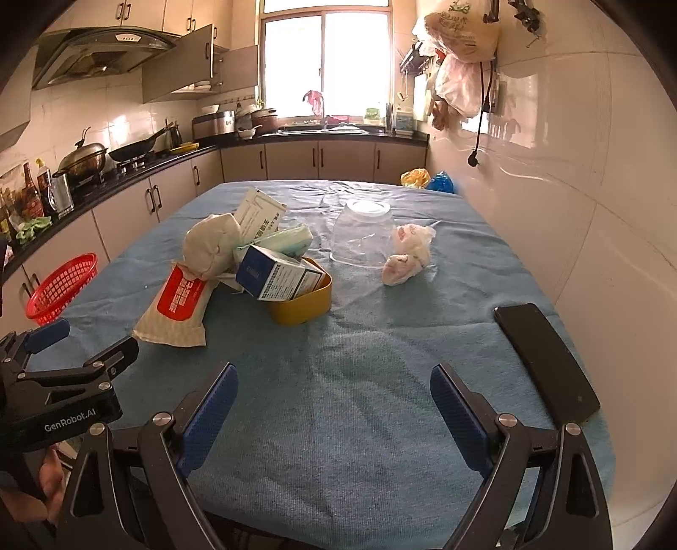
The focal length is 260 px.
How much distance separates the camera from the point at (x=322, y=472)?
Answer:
approximately 13.2 cm
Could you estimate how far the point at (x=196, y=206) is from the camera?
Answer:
approximately 52.3 cm
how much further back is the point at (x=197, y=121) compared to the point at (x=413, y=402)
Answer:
approximately 121.8 cm
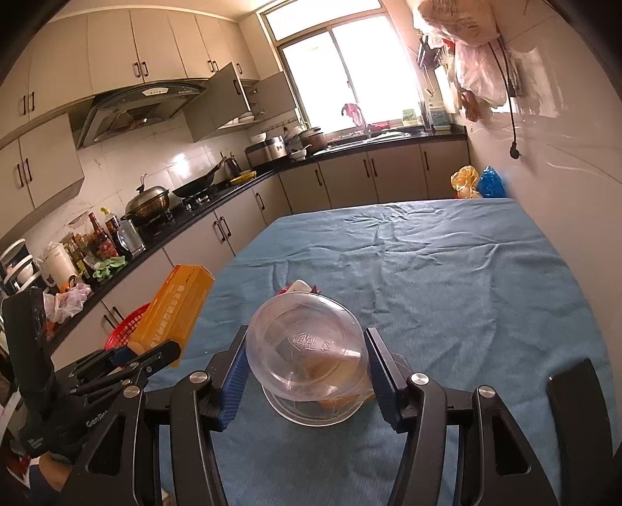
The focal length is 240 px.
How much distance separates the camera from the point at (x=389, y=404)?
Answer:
approximately 7.0 cm
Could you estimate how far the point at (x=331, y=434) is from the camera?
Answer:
approximately 17.6 cm
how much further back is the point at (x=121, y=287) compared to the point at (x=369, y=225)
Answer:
approximately 25.8 cm
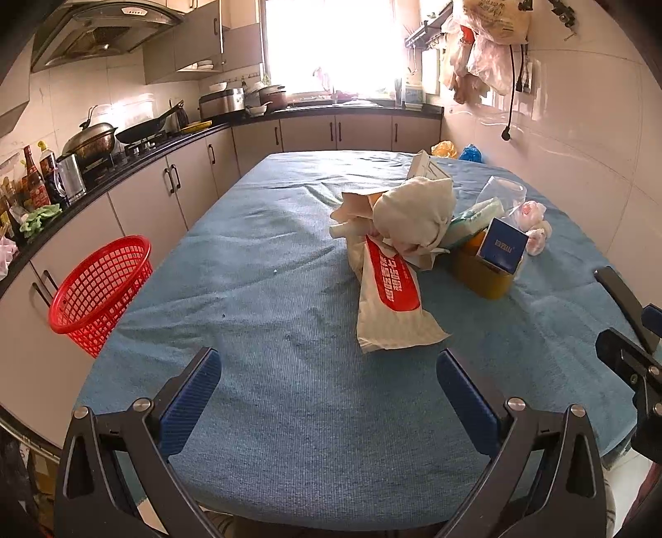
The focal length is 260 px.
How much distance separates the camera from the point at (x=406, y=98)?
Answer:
approximately 158.3 cm
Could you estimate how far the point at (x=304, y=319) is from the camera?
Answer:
approximately 19.3 cm
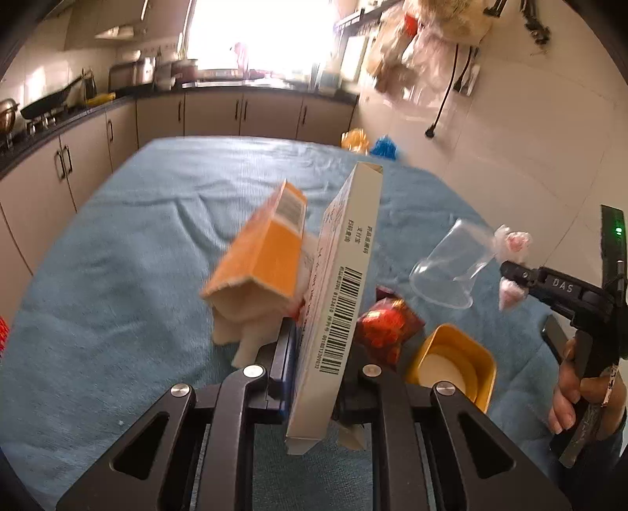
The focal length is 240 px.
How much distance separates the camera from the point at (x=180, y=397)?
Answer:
approximately 6.1 cm
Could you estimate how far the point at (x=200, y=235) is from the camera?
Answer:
approximately 21.1 cm
